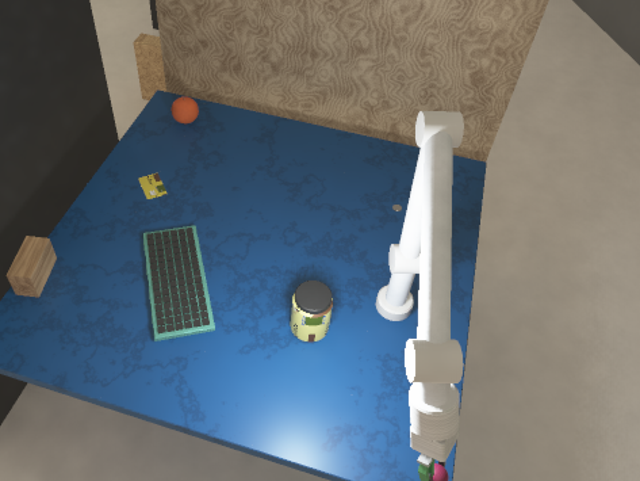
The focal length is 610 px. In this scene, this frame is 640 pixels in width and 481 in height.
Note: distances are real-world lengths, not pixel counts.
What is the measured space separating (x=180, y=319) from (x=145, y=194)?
0.411 metres

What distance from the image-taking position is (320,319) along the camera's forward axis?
1.242 meters

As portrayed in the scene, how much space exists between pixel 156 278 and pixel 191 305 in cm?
11.1

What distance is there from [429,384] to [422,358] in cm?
5.1

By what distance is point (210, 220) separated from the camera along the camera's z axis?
1.510 metres

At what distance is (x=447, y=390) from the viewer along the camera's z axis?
2.956ft

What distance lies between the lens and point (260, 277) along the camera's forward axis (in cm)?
141.0

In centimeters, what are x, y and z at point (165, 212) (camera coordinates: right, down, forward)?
(-39.2, -7.2, 151.4)

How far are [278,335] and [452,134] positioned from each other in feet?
1.873

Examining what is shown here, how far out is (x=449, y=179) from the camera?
994mm

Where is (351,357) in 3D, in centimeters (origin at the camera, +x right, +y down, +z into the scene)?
(6.5, 24.6, 129.8)

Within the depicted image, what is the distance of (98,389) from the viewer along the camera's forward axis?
1.195 m

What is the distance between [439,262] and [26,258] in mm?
904

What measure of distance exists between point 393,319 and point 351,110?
72.9 centimetres

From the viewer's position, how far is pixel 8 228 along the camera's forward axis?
156.7 cm

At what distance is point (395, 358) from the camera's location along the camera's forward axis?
51.42 inches

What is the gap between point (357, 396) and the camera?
1242 mm

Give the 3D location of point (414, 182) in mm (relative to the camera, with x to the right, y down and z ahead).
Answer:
(173, -107, 1122)
